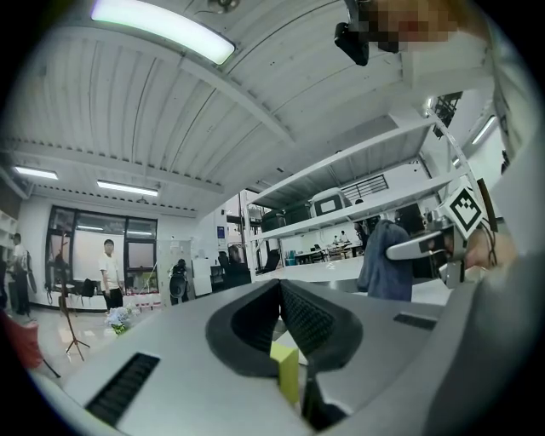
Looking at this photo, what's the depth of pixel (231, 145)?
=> Somewhere near 5.9 feet.
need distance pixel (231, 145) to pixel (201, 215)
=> Around 9.3 feet, point to point.
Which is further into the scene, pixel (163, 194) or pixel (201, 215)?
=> Pixel (201, 215) lies farther out.
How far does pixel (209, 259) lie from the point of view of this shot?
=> Looks like 12.6 feet.
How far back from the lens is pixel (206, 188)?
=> About 8.3 feet from the camera.
